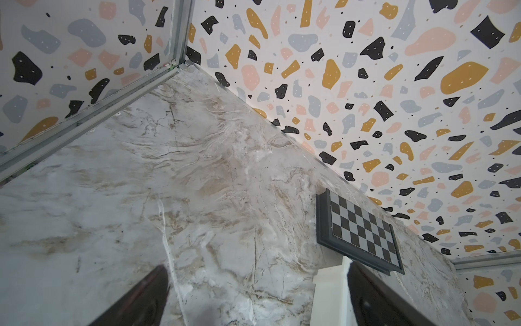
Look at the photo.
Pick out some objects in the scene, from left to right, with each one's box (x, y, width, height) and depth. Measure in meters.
- white plastic container: [310, 256, 48, 70], 0.298 m
- black checkered board: [330, 192, 70, 75], 0.445 m

